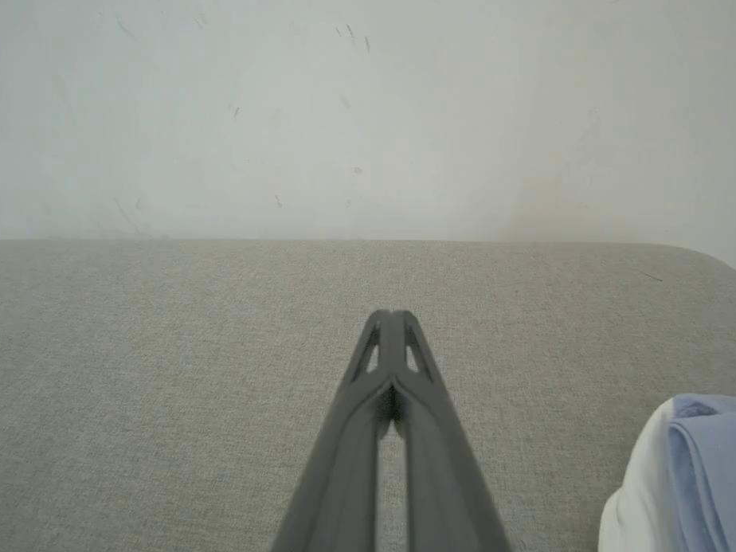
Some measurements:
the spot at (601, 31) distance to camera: 41.9 cm.
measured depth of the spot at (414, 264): 40.2 cm.
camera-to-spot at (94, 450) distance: 24.4 cm.
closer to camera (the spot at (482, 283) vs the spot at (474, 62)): The spot at (482, 283).
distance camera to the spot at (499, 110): 48.6 cm.
